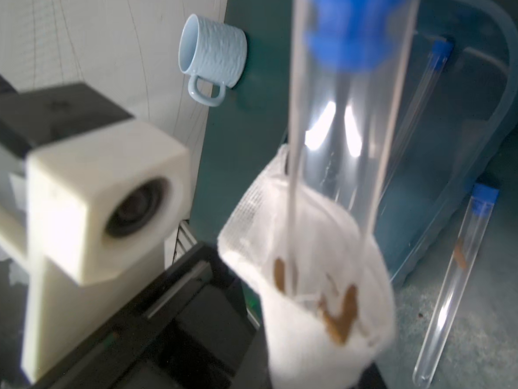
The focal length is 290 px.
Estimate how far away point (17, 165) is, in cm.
7.2
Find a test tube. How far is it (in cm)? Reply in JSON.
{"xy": [476, 218], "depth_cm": 21.8}
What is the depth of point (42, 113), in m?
0.076
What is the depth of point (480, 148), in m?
0.164
